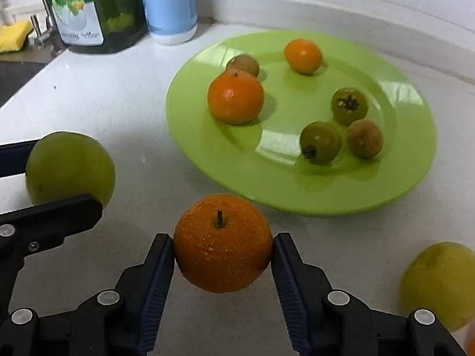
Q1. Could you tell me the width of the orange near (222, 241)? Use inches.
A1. 1.5 in

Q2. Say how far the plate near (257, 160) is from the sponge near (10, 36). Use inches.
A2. 20.0 in

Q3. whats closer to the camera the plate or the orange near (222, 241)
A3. The orange

